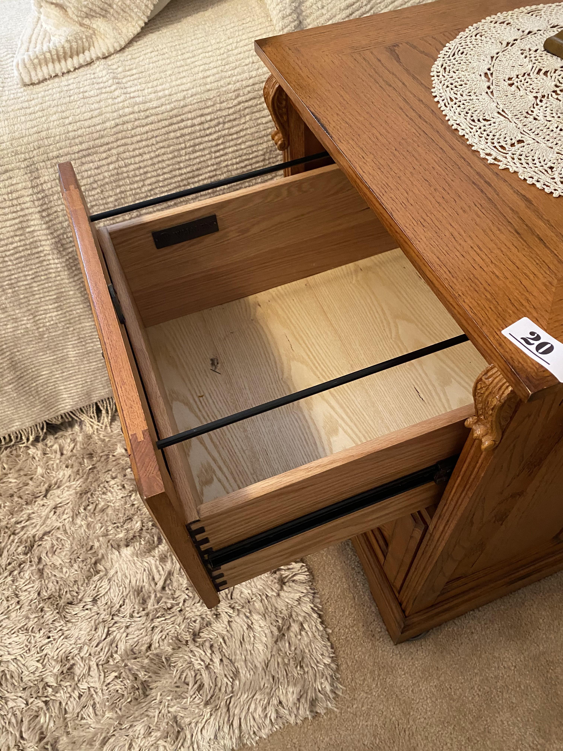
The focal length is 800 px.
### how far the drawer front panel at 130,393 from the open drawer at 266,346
They're about 46 centimetres apart.

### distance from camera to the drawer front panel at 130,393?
The depth is 79 centimetres.

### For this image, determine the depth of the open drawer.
About 123 centimetres from the camera.

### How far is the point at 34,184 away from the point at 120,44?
That's roughly 30 centimetres.

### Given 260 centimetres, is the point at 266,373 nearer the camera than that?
Yes.

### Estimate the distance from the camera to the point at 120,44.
Its depth is about 139 centimetres.

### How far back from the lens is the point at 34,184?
Roughly 132 centimetres from the viewpoint.

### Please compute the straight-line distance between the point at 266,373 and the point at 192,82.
roughly 53 centimetres

